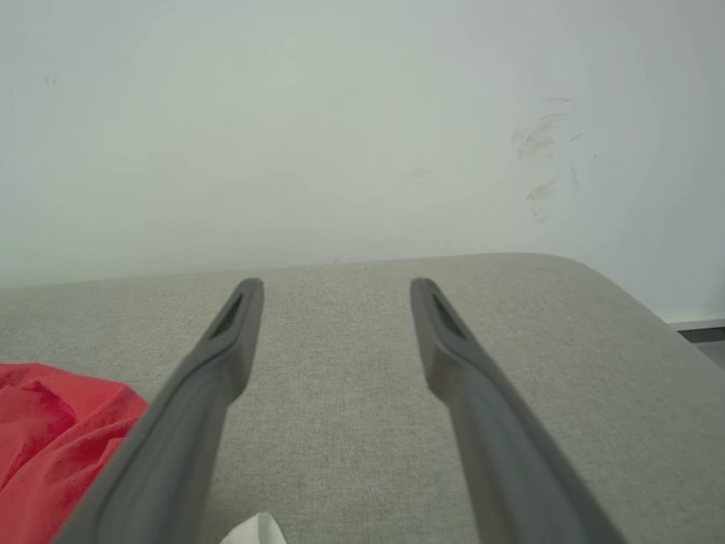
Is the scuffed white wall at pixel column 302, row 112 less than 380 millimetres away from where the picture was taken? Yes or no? No
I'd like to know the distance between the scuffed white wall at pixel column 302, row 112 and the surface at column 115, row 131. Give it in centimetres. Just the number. 29.2
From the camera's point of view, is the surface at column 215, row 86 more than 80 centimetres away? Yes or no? No
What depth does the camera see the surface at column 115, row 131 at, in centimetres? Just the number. 52.9
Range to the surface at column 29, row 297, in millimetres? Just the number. 428
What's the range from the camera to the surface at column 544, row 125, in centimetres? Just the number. 58.0
